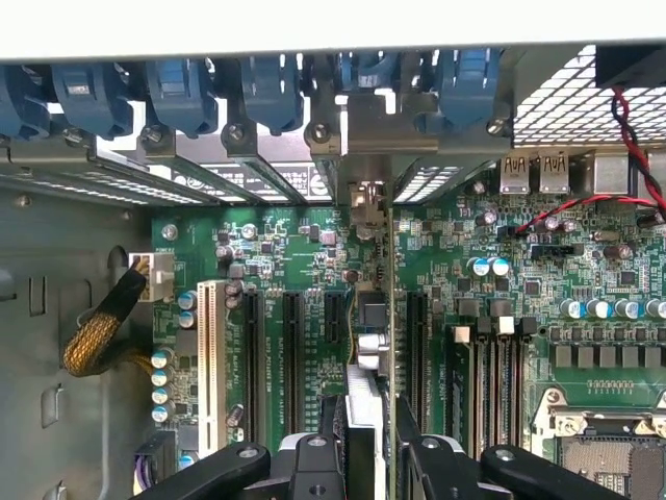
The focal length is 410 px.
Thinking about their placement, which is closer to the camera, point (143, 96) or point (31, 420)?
point (143, 96)

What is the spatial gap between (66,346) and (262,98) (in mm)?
138

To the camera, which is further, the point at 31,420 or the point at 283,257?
the point at 283,257

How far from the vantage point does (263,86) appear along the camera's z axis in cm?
8.4

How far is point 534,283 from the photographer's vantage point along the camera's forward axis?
20.2cm

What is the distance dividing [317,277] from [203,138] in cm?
11.8

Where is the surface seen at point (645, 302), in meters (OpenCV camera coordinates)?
(0.154, 0.023, 0.199)

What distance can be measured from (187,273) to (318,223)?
73 millimetres

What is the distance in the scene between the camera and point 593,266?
7.90 inches

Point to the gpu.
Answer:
(370, 323)

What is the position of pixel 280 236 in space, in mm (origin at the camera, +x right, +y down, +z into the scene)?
(-26, -9, 210)

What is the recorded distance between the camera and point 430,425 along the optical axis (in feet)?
0.676

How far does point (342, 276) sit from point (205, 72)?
13.4cm

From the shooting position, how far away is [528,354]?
20.3cm

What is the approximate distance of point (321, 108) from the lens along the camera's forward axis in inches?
3.80

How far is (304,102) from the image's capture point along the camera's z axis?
0.092m

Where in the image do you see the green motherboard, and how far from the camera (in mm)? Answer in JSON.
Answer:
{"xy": [282, 251], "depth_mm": 210}

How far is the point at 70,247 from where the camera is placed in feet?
0.540

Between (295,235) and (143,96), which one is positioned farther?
(295,235)
